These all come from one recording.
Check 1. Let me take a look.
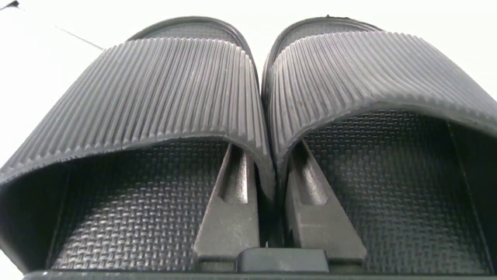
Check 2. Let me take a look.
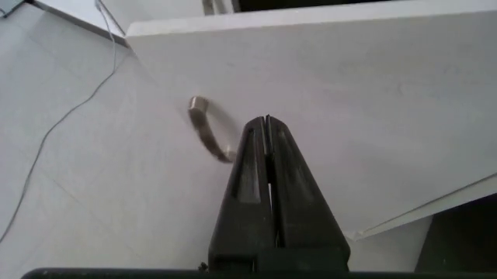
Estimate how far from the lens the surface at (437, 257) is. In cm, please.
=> 68.3 centimetres.
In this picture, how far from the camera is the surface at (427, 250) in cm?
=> 73.6 centimetres.
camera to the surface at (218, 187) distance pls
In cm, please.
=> 88.6 centimetres.
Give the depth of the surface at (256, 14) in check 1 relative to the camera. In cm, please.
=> 35.2 centimetres.
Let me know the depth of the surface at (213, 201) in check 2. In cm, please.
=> 86.8 centimetres.
